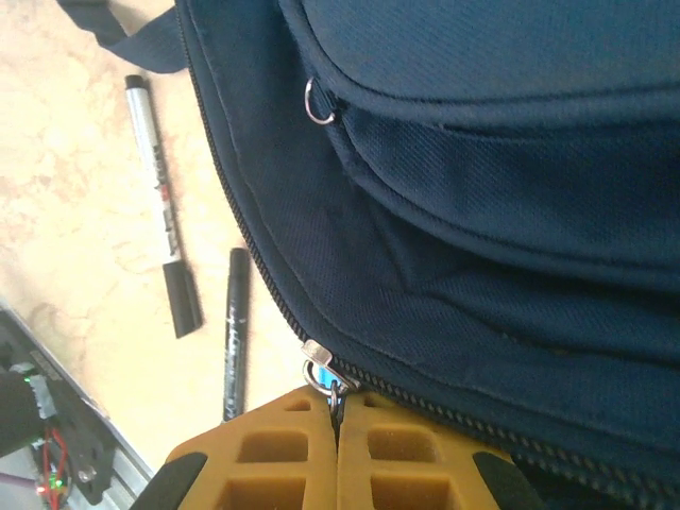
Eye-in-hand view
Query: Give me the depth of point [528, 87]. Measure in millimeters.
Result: 66 mm
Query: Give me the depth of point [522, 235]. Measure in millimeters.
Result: 84 mm
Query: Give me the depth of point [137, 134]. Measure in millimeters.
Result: 225 mm
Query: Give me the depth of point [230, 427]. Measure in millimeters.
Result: 71 mm
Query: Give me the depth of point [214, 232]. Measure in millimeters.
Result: 213 mm
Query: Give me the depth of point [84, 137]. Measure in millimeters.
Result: 269 mm
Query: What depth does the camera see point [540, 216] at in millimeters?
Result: 82 mm
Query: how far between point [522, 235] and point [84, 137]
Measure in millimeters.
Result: 282 mm
